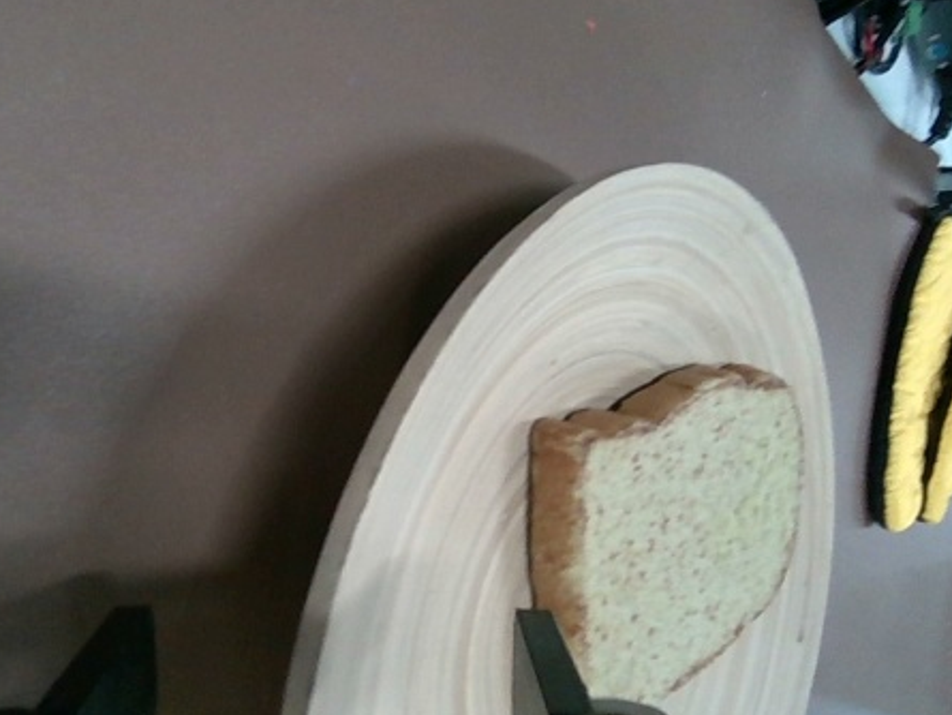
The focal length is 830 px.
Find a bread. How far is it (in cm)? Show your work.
Location: (664, 495)
Edges: (665, 375), (665, 694)
Apparent size = 694 - 375 = 319 px
True size ≈ 11.4 cm
Distance = focal length * true size / apparent size = 830 * 11.4 / 319 = 29.7 cm
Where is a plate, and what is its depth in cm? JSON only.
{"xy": [649, 270], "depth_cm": 26.4}
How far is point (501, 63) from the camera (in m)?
0.256
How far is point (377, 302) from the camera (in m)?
0.227
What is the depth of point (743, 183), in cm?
39.2
